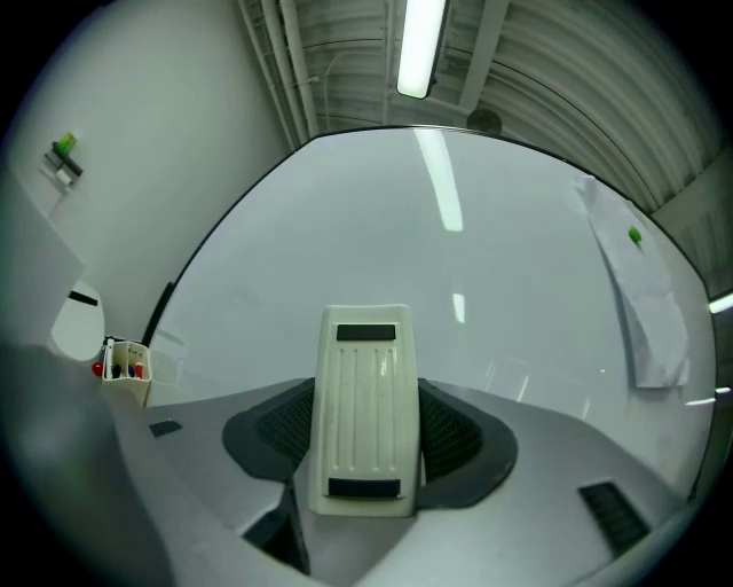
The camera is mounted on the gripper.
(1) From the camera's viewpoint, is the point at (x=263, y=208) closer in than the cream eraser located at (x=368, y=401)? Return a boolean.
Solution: False
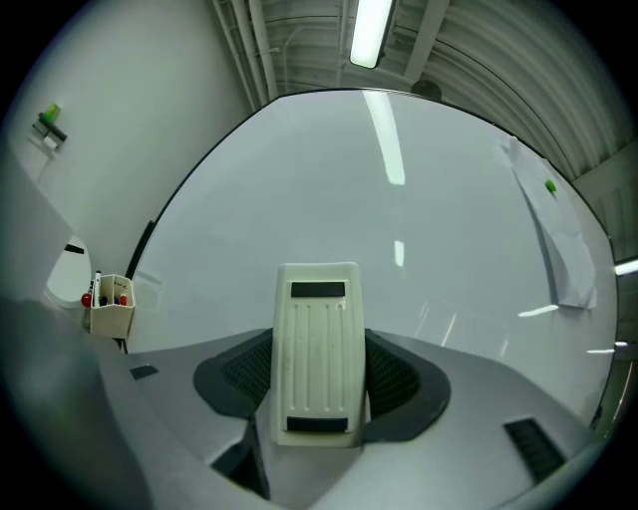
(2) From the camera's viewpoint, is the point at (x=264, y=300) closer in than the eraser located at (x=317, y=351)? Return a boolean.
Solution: False
